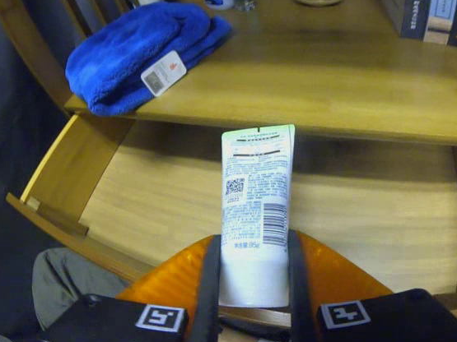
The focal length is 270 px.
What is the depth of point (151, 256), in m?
0.281
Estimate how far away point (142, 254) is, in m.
0.284
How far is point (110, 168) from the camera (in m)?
0.379
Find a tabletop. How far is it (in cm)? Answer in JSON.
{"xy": [346, 81], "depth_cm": 24.5}
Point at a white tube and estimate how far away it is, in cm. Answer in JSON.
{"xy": [256, 211], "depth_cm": 13.4}
